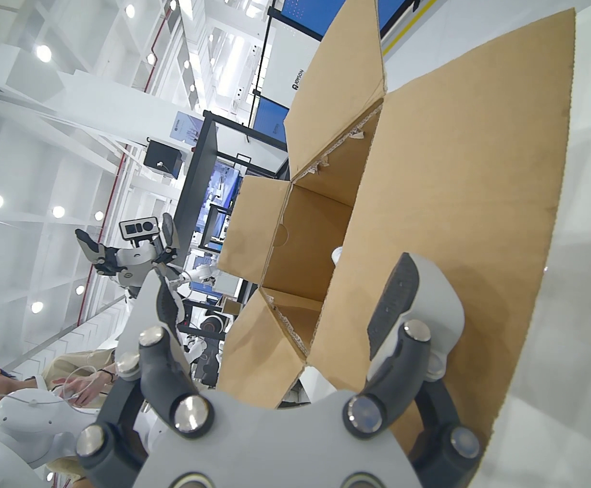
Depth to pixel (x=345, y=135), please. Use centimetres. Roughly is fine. ~25 centimetres
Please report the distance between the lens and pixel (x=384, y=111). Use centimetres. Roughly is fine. ~19 centimetres
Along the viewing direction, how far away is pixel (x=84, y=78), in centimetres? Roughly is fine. ~295 centimetres
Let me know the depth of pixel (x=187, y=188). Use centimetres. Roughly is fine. ~81 centimetres
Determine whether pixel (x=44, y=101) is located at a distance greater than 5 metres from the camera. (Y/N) N
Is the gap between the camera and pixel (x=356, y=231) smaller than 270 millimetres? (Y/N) Y
